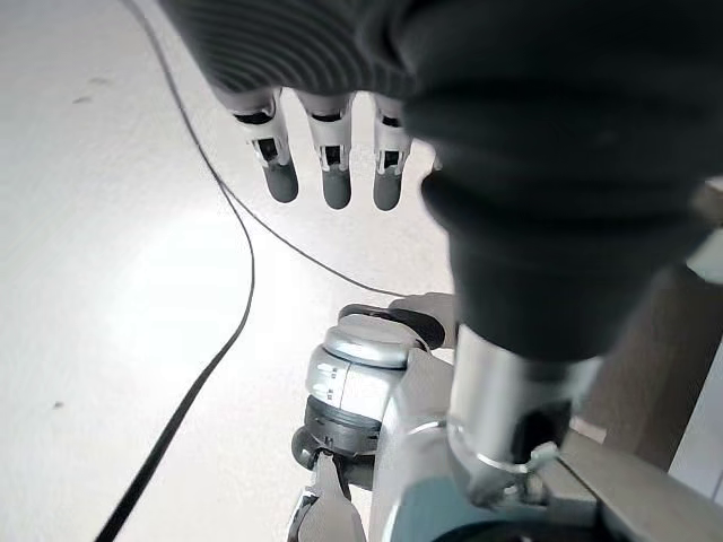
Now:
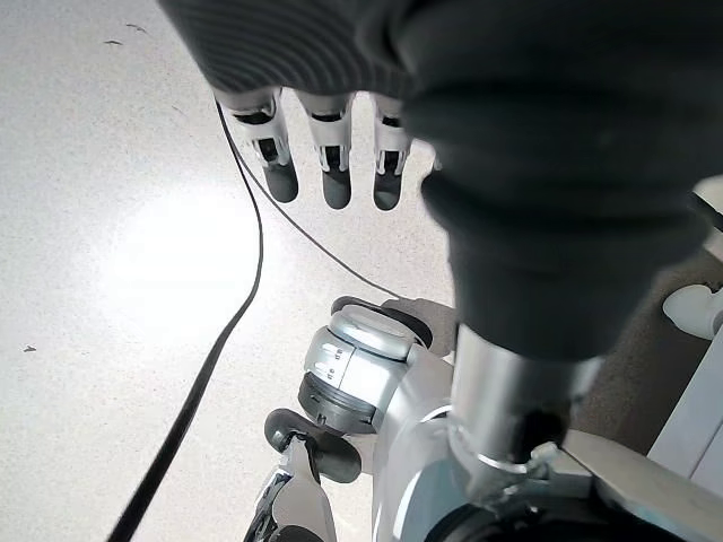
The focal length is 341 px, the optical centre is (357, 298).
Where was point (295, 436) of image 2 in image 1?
[322, 452]
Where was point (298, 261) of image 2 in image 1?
[298, 276]
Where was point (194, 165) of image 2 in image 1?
[182, 200]
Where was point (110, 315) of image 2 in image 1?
[127, 359]
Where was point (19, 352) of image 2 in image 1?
[49, 407]
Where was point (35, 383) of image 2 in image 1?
[69, 434]
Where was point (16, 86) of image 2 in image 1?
[3, 155]
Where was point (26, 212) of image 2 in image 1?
[33, 274]
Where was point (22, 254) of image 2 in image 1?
[36, 314]
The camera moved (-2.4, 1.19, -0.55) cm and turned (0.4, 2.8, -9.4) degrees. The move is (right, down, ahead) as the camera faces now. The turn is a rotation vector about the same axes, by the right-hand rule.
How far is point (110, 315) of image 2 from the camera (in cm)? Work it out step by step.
Match in image 1: (127, 359)
Lens distortion: small
Without the rotation = (127, 359) rotated by (-0.4, -2.8, 9.4) degrees = (94, 322)
Shift in x = 94 - 110 = -16 px
Pixels from centre = 94 - 357 = -263 px
Depth = (focal length * move right - pixels from centre * move ahead) / shift = (341 * (-2.4) - (-263) * (-0.55)) / (-16) = (-818.4 - 144.65) / (-16) = -963.05 / (-16) = 60.2 cm
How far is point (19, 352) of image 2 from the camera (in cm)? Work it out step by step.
Match in image 1: (49, 407)
Lens distortion: small
Without the rotation = (49, 407) rotated by (-0.4, -2.8, 9.4) degrees = (2, 359)
Shift in x = 2 - 19 = -17 px
Pixels from centre = 2 - 357 = -355 px
Depth = (focal length * move right - pixels from centre * move ahead) / shift = (341 * (-2.4) - (-355) * (-0.55)) / (-17) = (-818.4 - 195.25) / (-17) = -1013.65 / (-17) = 59.6 cm
